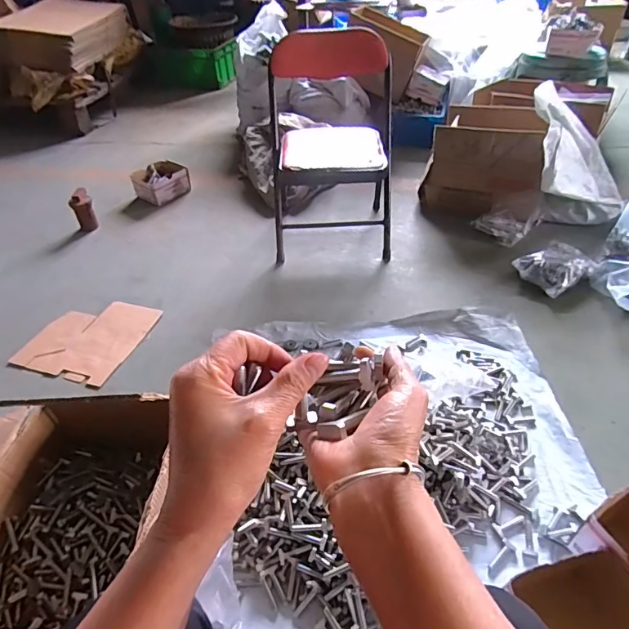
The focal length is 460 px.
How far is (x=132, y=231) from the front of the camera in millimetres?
1501

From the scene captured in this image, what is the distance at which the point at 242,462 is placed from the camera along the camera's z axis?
23.8 centimetres

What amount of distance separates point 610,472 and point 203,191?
1488 millimetres

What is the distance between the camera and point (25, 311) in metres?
1.22

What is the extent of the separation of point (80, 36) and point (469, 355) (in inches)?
93.19

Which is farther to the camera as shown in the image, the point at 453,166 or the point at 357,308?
the point at 453,166

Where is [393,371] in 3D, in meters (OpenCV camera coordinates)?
(0.056, 0.040, 0.326)

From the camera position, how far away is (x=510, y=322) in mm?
1060

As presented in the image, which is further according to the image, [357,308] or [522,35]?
[522,35]

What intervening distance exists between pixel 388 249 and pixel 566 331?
1.653 ft

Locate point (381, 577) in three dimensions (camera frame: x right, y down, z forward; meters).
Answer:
(0.034, 0.134, 0.235)

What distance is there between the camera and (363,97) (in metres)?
1.89

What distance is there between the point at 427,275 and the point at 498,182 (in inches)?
15.07

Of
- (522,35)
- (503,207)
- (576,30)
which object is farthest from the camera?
(522,35)

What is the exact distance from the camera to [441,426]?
32.18 inches

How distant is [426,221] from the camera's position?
146.2cm

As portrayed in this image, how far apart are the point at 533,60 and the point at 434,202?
767 mm

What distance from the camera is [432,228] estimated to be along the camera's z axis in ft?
4.74

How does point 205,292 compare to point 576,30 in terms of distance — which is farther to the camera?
point 576,30

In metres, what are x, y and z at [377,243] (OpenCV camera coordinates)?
(0.188, -0.212, 1.371)

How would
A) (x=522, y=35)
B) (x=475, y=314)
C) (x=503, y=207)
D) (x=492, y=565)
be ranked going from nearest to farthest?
(x=492, y=565)
(x=475, y=314)
(x=503, y=207)
(x=522, y=35)

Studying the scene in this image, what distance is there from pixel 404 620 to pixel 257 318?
0.95 m

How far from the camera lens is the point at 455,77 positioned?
6.076 feet
